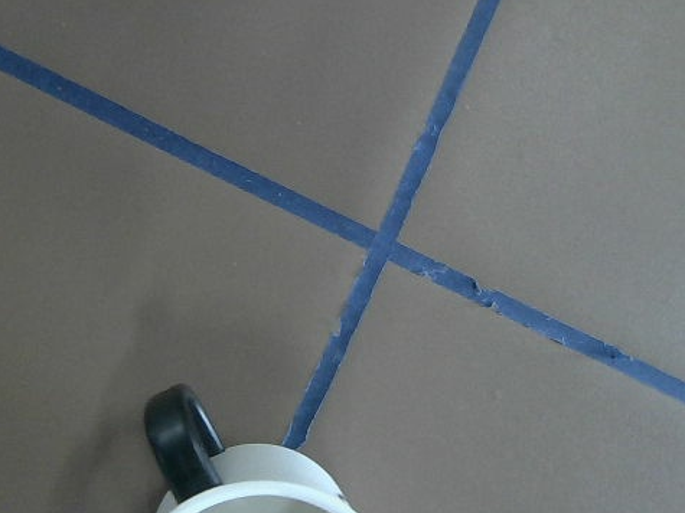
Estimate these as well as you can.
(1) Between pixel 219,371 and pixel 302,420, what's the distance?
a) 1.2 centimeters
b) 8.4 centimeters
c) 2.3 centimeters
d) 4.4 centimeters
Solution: d) 4.4 centimeters
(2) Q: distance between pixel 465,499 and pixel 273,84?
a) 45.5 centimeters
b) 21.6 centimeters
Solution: b) 21.6 centimeters
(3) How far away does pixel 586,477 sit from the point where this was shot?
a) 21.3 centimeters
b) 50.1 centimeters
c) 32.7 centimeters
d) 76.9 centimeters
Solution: c) 32.7 centimeters
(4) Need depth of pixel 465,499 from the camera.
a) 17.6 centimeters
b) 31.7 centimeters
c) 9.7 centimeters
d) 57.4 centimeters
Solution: b) 31.7 centimeters
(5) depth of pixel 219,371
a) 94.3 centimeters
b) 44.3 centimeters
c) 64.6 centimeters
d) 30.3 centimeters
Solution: d) 30.3 centimeters
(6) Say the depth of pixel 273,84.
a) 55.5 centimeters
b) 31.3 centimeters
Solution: b) 31.3 centimeters
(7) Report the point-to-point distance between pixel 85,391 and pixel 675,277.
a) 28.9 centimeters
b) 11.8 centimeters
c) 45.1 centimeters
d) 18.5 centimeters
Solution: a) 28.9 centimeters
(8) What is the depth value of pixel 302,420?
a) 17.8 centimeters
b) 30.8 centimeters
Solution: b) 30.8 centimeters
